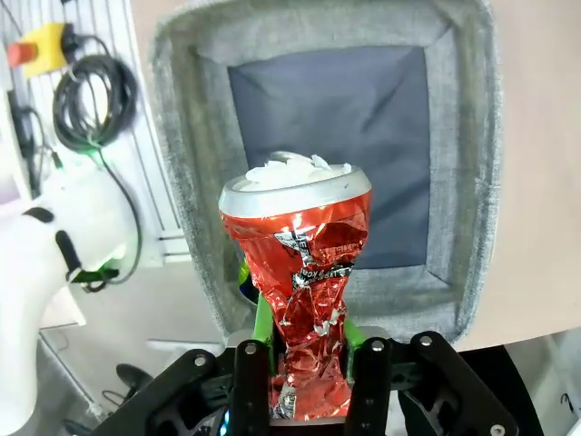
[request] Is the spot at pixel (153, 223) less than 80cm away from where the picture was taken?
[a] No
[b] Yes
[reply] [b] Yes
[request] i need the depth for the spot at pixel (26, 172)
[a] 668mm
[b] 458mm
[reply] [b] 458mm
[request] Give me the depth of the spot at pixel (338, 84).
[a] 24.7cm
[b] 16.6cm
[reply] [a] 24.7cm
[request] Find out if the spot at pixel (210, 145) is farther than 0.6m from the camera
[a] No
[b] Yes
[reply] [a] No
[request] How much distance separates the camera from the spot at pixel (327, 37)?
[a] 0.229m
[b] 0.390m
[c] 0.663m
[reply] [a] 0.229m
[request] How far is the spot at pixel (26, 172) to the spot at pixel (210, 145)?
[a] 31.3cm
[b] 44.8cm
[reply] [b] 44.8cm
